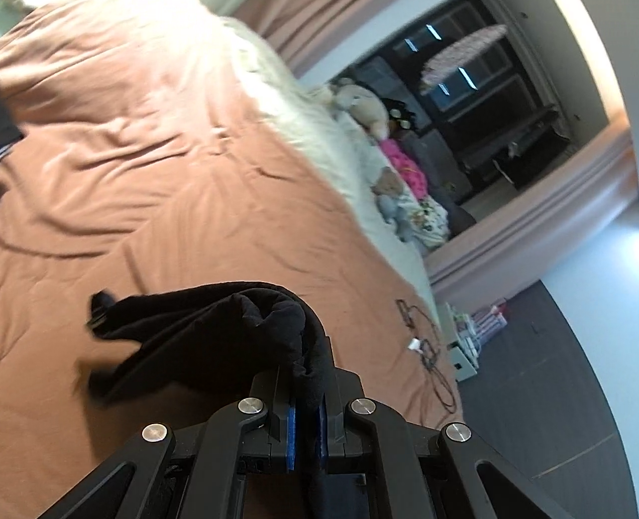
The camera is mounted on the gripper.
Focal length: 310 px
Operator: Point 375,244 vs point 85,163: is the first one nearer the camera?
Robot: no
Operator: Estimate depth: point 342,116. Measure in meters. Round it. Answer in a sentence.
Robot: That's 1.5 m.
Operator: Relative to the camera, is point 431,117 farther off than point 139,61?
Robot: yes
Operator: depth from camera for point 467,336
Measure in meters. Round it. Tell me briefly.
Robot: Close to 1.7 m.
Operator: How far apart are point 431,117 and point 85,163 in real space, point to point, in meters? Round it. Answer in a sentence.
Robot: My estimate is 2.5 m.
Operator: Report the point-to-point distance between point 375,244 and point 467,336. Measure in meters. Round it. Tell me briefly.
Robot: Close to 1.1 m.
